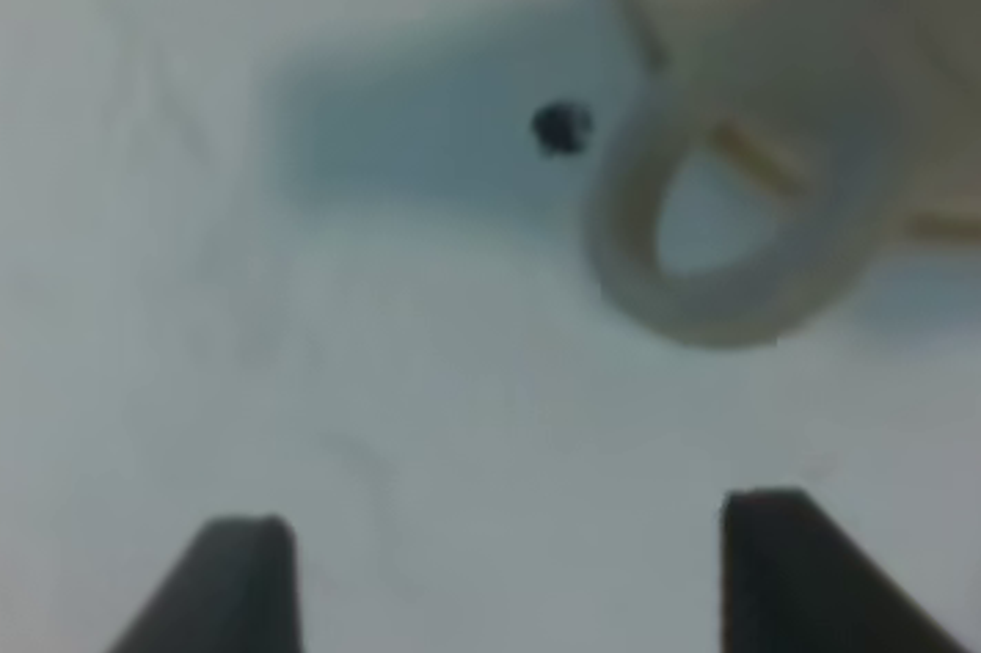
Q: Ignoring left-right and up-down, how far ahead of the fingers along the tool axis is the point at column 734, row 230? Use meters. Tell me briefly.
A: It's 0.109 m.
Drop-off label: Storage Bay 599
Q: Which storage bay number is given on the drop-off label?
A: The label gives storage bay number 599.
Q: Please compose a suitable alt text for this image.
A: A blurred wrist-camera view of a pale ring-shaped item and a blue-grey patch on a light surface.
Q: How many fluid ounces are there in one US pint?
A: 16 US fluid ounces
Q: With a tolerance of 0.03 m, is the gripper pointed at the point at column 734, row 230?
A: No
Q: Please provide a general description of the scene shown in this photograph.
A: The photograph is a blurry view of a pale, greyish-white surface, with two dark gripper fingers entering from the bottom edge. Towards the top there is a blue-grey patch bearing a small dark spot, beside a pale, rounded loop shape. The upper right corner is occupied by a beige-grey form with some brownish strips.
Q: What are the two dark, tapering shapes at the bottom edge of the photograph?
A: They appear to be the fingers of the gripper that carries the camera.
